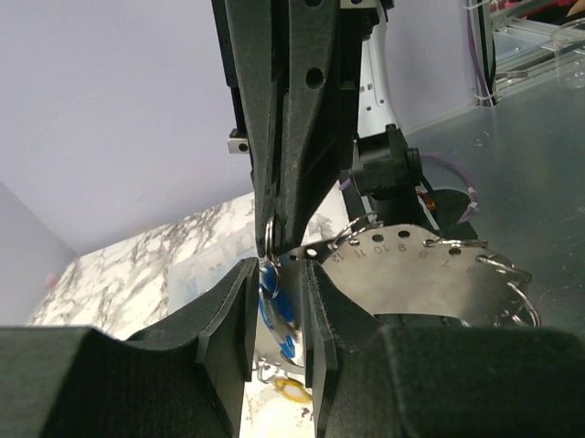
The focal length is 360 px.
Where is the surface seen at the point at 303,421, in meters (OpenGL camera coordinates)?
(0.008, -0.204, -0.367)

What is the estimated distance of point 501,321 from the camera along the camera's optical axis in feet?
0.469

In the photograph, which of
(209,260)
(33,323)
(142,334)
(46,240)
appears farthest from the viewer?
(46,240)

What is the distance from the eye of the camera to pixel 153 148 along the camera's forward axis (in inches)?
30.67

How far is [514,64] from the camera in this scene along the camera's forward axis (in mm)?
796

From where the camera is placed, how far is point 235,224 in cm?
73.3

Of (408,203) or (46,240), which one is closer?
(408,203)

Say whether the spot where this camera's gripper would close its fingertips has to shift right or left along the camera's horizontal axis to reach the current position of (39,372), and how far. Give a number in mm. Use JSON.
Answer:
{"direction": "left", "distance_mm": 16}

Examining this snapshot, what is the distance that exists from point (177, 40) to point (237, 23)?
589mm

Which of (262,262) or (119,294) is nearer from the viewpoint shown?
(262,262)

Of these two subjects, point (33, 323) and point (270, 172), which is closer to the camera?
point (270, 172)

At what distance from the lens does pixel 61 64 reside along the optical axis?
0.675 m

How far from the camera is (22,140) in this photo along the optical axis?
2.489 feet

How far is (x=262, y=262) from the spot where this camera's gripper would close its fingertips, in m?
0.011

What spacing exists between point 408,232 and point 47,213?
3.205ft

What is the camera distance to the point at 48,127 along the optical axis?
745 mm

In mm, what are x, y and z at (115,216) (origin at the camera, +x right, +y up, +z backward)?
(-445, 17, -880)

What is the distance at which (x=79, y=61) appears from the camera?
67.3 cm

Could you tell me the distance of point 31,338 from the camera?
0.033 m

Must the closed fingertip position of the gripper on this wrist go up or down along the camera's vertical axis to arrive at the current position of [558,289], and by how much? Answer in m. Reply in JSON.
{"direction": "down", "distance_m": 0.050}

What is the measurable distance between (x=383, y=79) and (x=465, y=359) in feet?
1.585

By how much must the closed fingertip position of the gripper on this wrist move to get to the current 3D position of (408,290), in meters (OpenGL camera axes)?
(0.054, -0.010, -0.001)

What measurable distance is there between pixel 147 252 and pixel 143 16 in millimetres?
462

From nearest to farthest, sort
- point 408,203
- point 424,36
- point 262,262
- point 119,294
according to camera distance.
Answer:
point 262,262 → point 408,203 → point 424,36 → point 119,294

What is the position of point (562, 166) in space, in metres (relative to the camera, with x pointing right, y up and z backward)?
(0.377, 0.081, -0.501)

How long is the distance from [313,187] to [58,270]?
92.3 cm

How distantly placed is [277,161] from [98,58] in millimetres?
688
